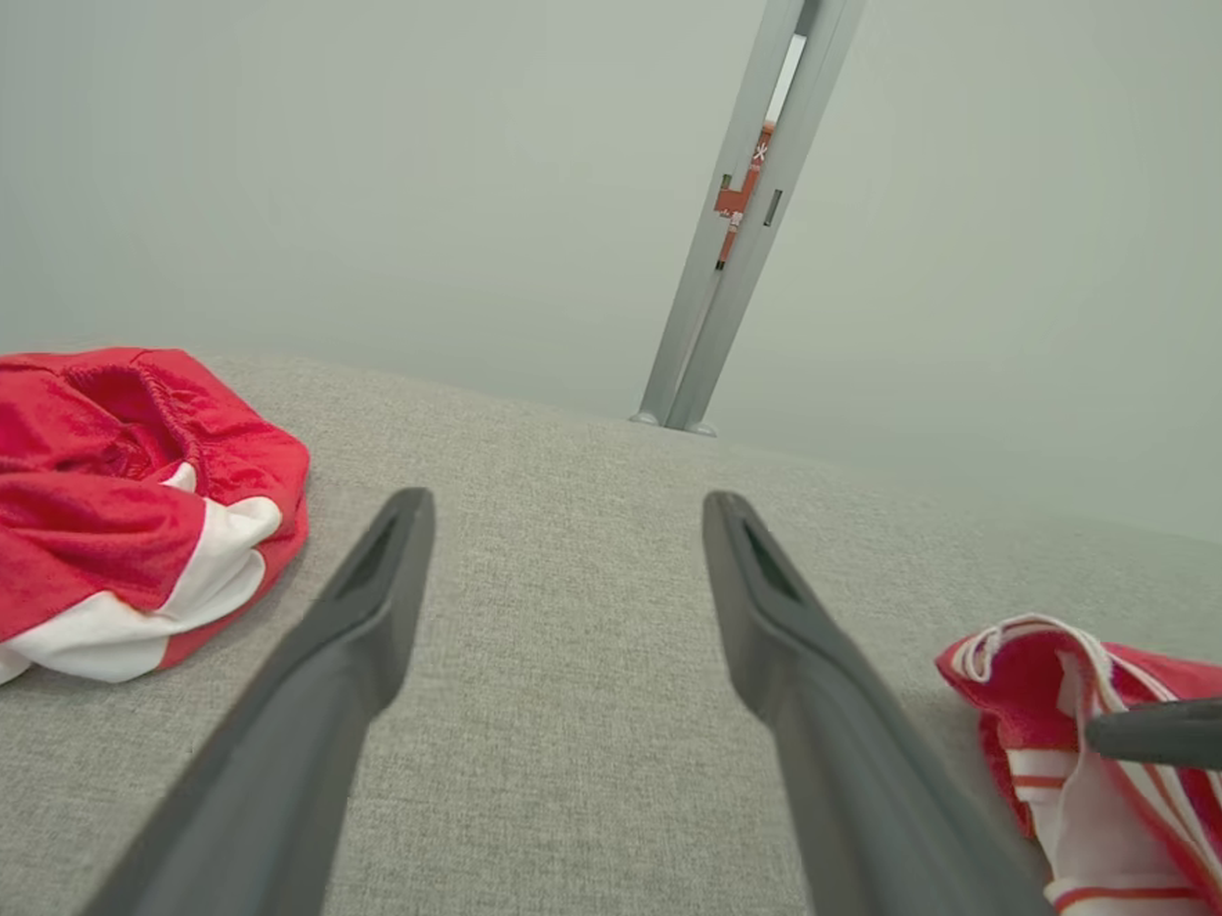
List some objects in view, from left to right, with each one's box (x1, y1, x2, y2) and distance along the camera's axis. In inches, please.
metal frame post: [632, 0, 819, 425], 24.2 in
metal frame post: [663, 0, 866, 430], 28.7 in

